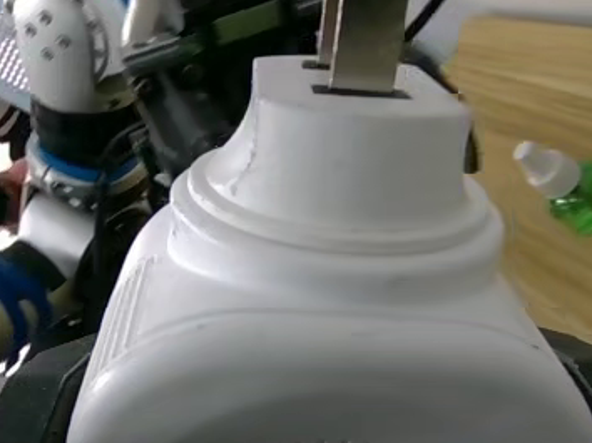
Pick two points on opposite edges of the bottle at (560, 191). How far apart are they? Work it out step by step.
Real size ~ 3.7 cm
Edge pixels: (550, 208), (580, 162)
Size in the image = sqrt((580 - 550)**2 + (208 - 162)**2) = 55 px
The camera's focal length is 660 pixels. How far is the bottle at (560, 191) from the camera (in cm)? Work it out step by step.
Distance = focal length * real size / size in the image = 660 * 3.7 / 55 = 44.4 cm
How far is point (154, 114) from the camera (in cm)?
21.4
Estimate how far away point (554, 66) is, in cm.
59.0
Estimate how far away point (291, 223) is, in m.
0.066
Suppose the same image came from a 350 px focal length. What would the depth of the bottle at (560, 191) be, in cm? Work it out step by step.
Distance = focal length * real size / size in the image = 350 * 3.7 / 55 = 23.5 cm
